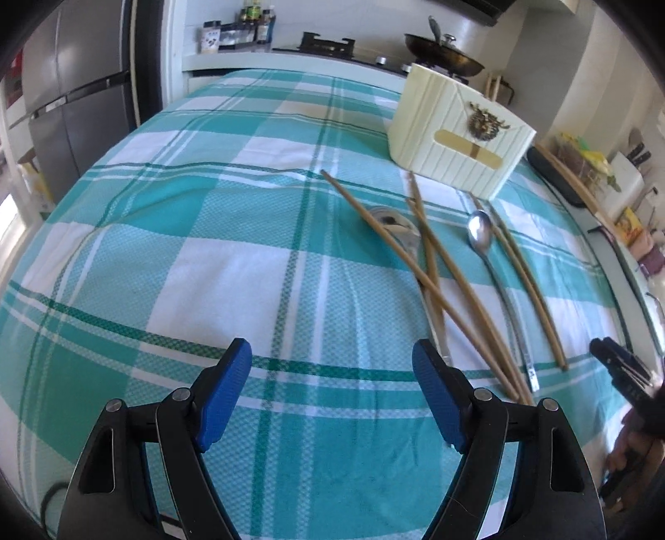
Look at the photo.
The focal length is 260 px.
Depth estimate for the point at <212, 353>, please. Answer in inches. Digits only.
4.8
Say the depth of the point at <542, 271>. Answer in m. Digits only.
0.234
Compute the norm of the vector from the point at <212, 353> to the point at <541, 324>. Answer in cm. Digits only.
27.4
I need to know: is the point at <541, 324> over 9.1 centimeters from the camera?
Yes.
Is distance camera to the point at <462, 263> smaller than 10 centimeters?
No.
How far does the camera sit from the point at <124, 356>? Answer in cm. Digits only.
10.5
